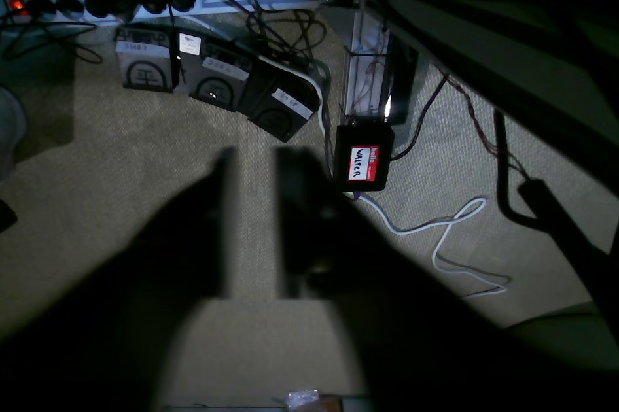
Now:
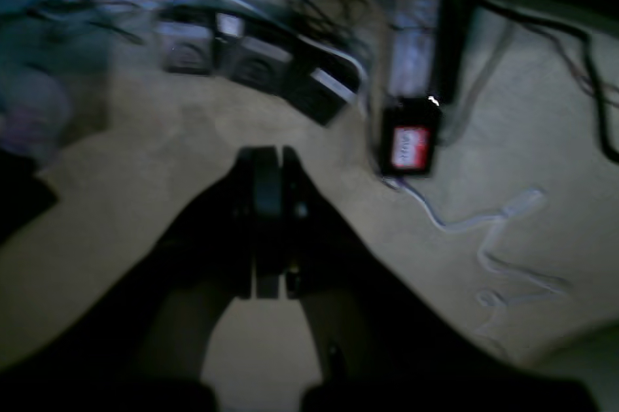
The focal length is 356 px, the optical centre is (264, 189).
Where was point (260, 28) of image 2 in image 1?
[220, 49]
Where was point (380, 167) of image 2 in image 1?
[337, 179]
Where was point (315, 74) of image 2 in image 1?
[274, 93]
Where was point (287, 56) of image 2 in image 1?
[247, 75]
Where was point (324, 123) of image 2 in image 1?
[283, 138]
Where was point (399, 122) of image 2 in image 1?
[353, 141]
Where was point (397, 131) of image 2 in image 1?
[351, 149]
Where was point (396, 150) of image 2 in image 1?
[350, 166]
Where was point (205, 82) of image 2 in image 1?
[165, 97]
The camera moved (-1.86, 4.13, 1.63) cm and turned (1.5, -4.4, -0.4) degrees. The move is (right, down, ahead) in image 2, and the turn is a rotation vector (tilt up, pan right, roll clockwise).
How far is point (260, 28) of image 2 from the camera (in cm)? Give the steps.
Same point in image 1: (220, 49)
Lens distortion: small
With the camera's turn undone = (220, 49) rotated by (-1.5, 4.4, 0.4) degrees = (249, 60)
Disparity in y = 60 - 28 = 32 px
Pixels from centre = 60 - 189 = -129 px
Depth = (focal length * move down - pixels from centre * move ahead) / disparity = (356 * 4.13 - (-129) * 1.63) / 32 = (1470.28 - (-210.27)) / 32 = 1680.55 / 32 = 52.5 cm
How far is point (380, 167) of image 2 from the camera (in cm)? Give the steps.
Same point in image 1: (337, 179)
Lens distortion: small
With the camera's turn undone = (337, 179) rotated by (-1.5, 4.4, 0.4) degrees = (366, 189)
Disparity in y = 189 - 167 = 22 px
Pixels from centre = 189 - 189 = 0 px
Depth = (focal length * move down - pixels from centre * move ahead) / disparity = (356 * 4.13 - 0 * 1.63) / 22 = (1470.28 - 0) / 22 = 1470.28 / 22 = 66.8 cm
